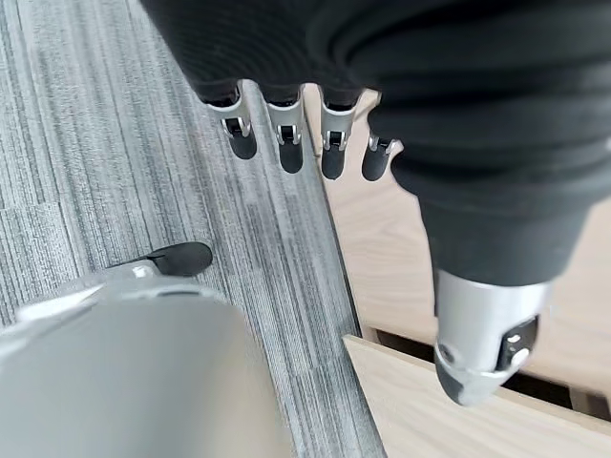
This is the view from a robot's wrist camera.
Who's farther from the camera here, the spot at 404,273 or the spot at 126,361?
the spot at 404,273
I need to know: is the spot at 67,239 over 26 cm from the camera?
yep
From where this photo was taken, how far away is the spot at 544,355, in cm?
about 35.4 cm
For this image, determine the depth of the spot at 128,331. Answer in cm.
about 13.7 cm
Determine whether the spot at 243,44 or the spot at 78,58 is closer to the camera.
the spot at 243,44
